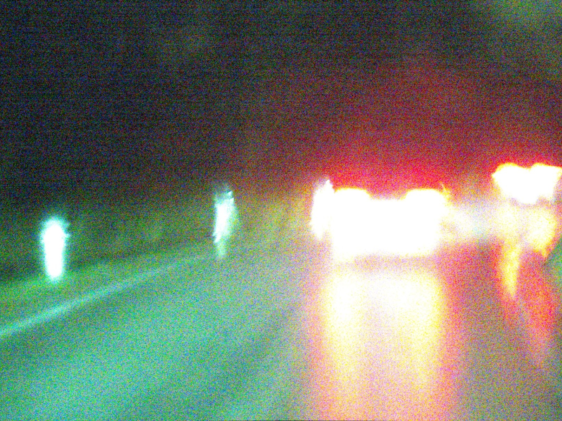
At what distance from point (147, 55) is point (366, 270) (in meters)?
13.3

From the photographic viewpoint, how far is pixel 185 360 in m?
9.52

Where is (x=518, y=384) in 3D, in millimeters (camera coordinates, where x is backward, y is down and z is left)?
(-8693, 1254, -1721)

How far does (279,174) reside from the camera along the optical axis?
38133mm

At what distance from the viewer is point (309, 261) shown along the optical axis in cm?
1867

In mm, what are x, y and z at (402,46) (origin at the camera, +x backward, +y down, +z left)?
(-45285, -6153, -4578)

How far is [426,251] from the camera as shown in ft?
60.1

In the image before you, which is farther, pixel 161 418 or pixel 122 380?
pixel 122 380

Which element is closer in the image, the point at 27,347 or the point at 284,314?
the point at 27,347

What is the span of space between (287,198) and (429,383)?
2907 cm

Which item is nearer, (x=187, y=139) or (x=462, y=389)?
(x=462, y=389)

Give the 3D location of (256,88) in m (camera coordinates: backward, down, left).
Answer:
(-42.12, -4.25, 0.84)

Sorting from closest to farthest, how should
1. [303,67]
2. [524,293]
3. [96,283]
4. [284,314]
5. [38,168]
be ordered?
[284,314]
[524,293]
[96,283]
[38,168]
[303,67]

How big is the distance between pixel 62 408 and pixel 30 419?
1.30 ft

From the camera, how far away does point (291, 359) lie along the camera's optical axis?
9.61 m

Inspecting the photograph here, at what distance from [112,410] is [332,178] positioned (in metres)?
27.3

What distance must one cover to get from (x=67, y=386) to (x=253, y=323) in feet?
10.8

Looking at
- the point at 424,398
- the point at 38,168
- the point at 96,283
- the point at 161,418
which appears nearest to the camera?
the point at 161,418

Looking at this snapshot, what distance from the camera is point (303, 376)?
9.07m

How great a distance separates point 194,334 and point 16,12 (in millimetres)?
14411

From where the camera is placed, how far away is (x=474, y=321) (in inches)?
483

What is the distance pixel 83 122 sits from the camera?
29877mm

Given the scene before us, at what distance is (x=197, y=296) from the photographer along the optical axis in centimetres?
1404
